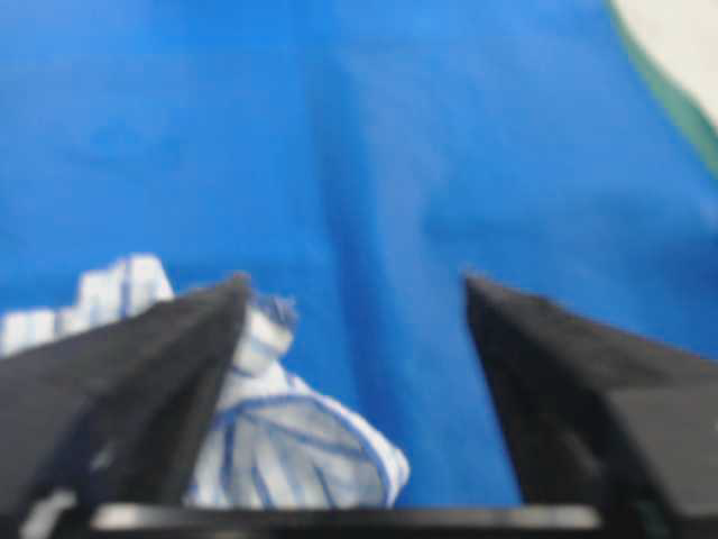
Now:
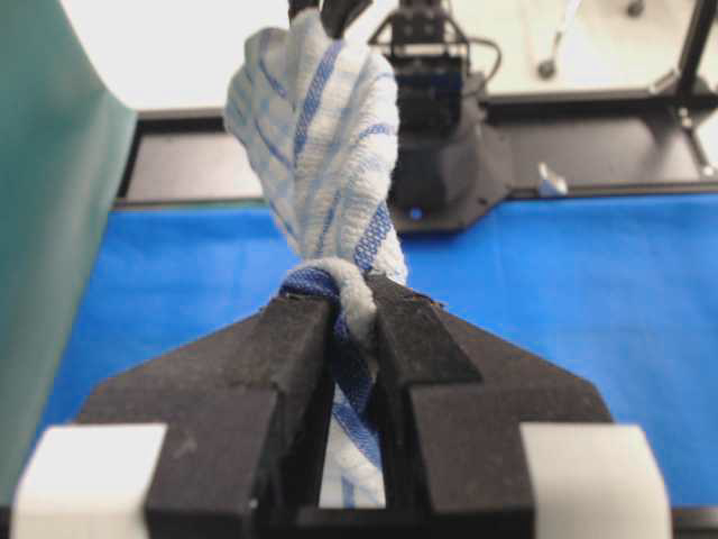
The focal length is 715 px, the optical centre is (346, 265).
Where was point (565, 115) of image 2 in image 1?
out of view
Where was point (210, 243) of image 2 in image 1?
out of view
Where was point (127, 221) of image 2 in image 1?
out of view
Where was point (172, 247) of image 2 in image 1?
out of view
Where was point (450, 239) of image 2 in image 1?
out of view
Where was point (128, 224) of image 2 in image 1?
out of view
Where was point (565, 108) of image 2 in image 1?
out of view
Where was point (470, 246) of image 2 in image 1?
out of view
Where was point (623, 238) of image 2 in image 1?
out of view
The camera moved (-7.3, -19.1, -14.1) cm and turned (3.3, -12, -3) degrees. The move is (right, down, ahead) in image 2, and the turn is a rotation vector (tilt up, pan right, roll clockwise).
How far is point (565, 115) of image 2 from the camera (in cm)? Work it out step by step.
Same point in image 1: out of view, so can't triangulate
Estimated depth ≈ 82.8 cm
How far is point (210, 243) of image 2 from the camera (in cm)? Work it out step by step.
Same point in image 1: out of view, so can't triangulate
Estimated depth ≈ 72.4 cm
